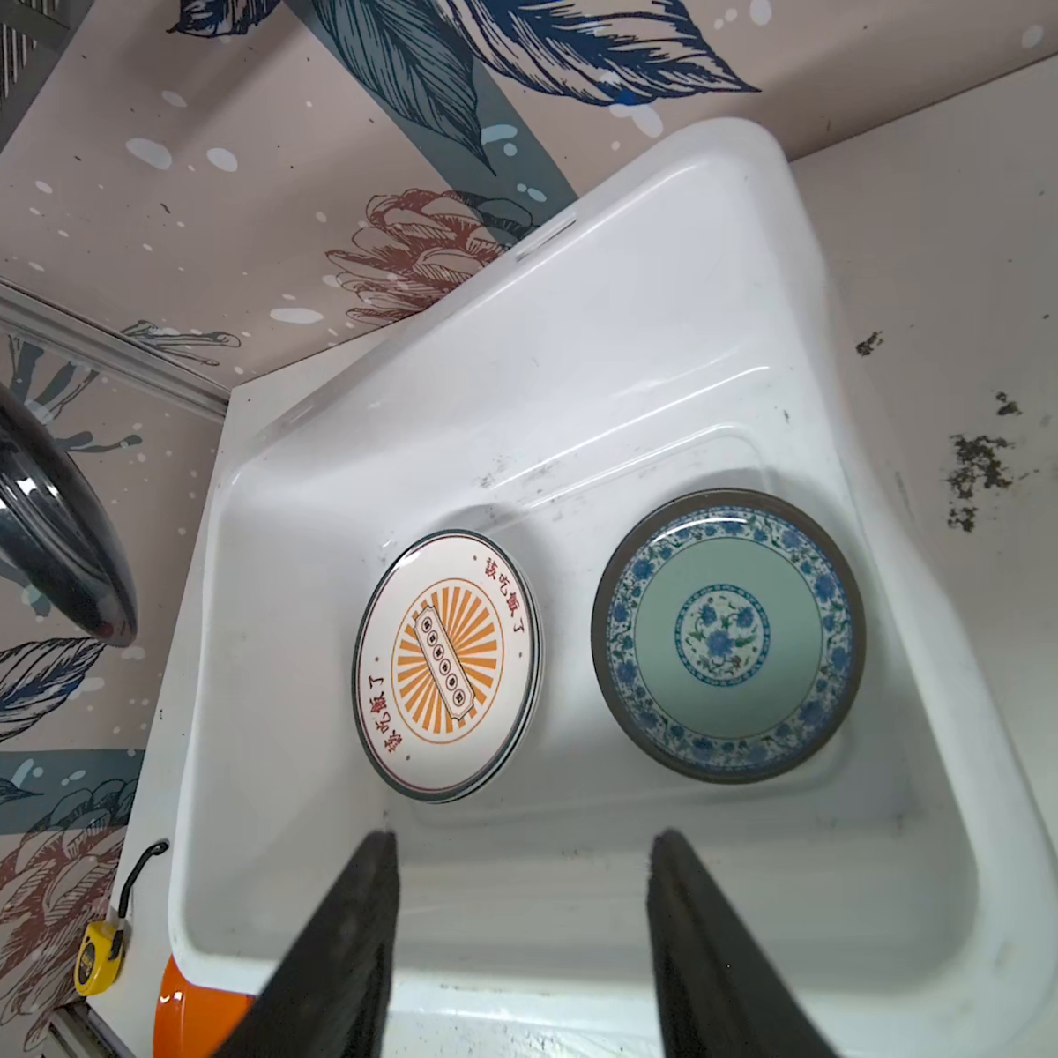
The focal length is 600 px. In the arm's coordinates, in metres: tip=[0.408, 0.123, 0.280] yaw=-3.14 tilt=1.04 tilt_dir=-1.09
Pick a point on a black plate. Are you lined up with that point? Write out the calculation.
Black plate: at (16, 495)
Spot straight below the gripper: (845, 811)
Gap right in the image: about -0.266 m
Gap up in the image: about 0.126 m
Image right, in the arm's axes = (cos(yaw), sin(yaw)) = (cos(-3.14), sin(-3.14)) = (-1.000, -0.002)
Image up, in the arm's axes = (-sin(yaw), cos(yaw)) = (0.002, -1.000)
Move = gap right * image right + gap up * image up = -0.266 * (-1.000, -0.002) + 0.126 * (0.002, -1.000) = (0.266, -0.125) m
Goal = tip + move = (0.408, 0.123) + (0.266, -0.125) = (0.674, -0.002) m
Length of the move = sqrt(0.266^2 + (-0.125)^2) = 0.294 m
Lined up (within 0.02 m)? 0.294 >= 0.02, so no
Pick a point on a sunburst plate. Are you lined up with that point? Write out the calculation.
Sunburst plate: at (448, 664)
Spot straight below the gripper: (845, 811)
Gap right in the image: about -0.244 m
Gap up in the image: about 0.090 m
Image right, in the arm's axes = (cos(yaw), sin(yaw)) = (cos(-3.14), sin(-3.14)) = (-1.000, -0.002)
Image up, in the arm's axes = (-sin(yaw), cos(yaw)) = (0.002, -1.000)
Move = gap right * image right + gap up * image up = -0.244 * (-1.000, -0.002) + 0.090 * (0.002, -1.000) = (0.244, -0.090) m
Goal = tip + move = (0.408, 0.123) + (0.244, -0.090) = (0.652, 0.033) m
Length of the move = sqrt(0.244^2 + (-0.090)^2) = 0.260 m
Lined up (within 0.02 m)? 0.260 >= 0.02, so no
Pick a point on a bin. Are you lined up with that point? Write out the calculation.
Bin: at (593, 320)
Spot straight below the gripper: (845, 811)
Gap right in the image: about -0.063 m
Gap up in the image: about 0.239 m
Image right, in the arm's axes = (cos(yaw), sin(yaw)) = (cos(-3.14), sin(-3.14)) = (-1.000, -0.002)
Image up, in the arm's axes = (-sin(yaw), cos(yaw)) = (0.002, -1.000)
Move = gap right * image right + gap up * image up = -0.063 * (-1.000, -0.002) + 0.239 * (0.002, -1.000) = (0.063, -0.239) m
Goal = tip + move = (0.408, 0.123) + (0.063, -0.239) = (0.471, -0.116) m
Length of the move = sqrt(0.063^2 + (-0.239)^2) = 0.247 m
Lined up (within 0.02 m)? 0.247 >= 0.02, so no
